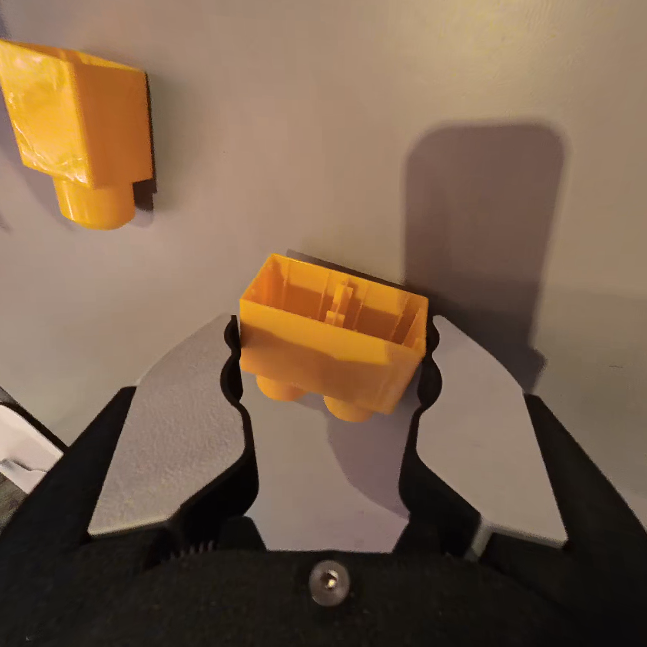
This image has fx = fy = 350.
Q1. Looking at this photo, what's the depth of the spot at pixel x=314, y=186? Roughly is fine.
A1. I'd estimate 0.14 meters.

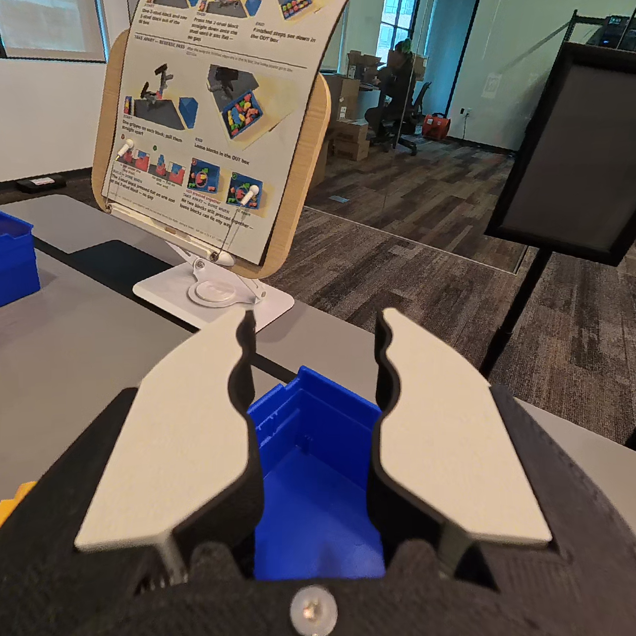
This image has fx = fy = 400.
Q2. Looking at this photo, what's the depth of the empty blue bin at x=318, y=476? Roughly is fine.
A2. I'd estimate 0.40 meters.

